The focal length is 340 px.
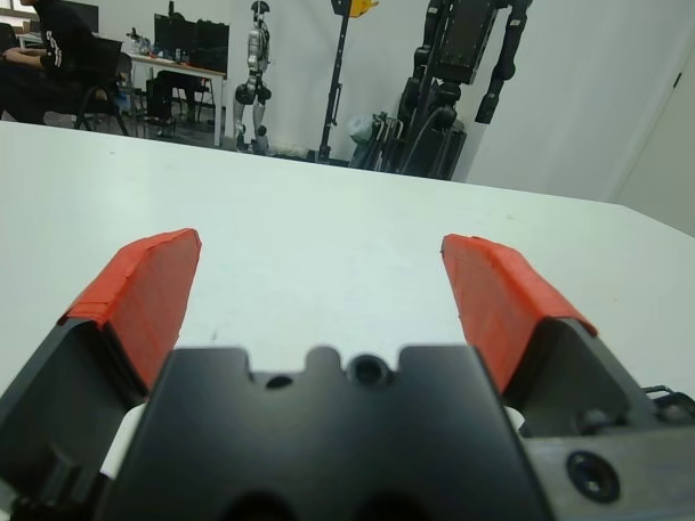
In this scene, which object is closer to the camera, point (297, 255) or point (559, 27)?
point (297, 255)

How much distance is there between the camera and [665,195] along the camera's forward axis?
2919 mm

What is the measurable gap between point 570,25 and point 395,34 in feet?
4.352

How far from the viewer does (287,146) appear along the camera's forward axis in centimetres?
342.3

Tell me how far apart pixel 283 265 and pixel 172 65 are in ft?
11.565

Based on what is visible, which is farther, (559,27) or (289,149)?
(289,149)

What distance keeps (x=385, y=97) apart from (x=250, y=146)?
1426 millimetres

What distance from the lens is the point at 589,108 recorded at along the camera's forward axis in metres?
2.912

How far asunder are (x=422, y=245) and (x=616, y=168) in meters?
3.627

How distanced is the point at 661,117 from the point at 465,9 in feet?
7.296

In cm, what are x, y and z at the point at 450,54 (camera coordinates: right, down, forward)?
(59.9, -121.1, 210.1)

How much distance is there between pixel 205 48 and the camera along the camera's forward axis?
3.223m

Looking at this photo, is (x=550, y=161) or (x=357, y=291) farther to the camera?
(x=550, y=161)

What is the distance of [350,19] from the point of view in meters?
3.048

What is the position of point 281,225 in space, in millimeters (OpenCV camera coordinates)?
(-74, -39, 378)

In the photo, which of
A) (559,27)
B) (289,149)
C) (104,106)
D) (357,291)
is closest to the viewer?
(357,291)

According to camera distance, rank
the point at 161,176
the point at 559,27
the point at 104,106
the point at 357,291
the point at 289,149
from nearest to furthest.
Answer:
the point at 357,291 < the point at 161,176 < the point at 104,106 < the point at 559,27 < the point at 289,149

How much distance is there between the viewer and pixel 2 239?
0.235m

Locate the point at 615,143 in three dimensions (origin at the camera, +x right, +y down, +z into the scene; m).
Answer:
(2.258, -0.989, 3.063)

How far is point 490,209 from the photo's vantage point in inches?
26.40

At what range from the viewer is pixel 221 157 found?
575mm

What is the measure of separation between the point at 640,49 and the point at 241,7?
3153 mm

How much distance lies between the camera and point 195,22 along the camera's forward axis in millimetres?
3097
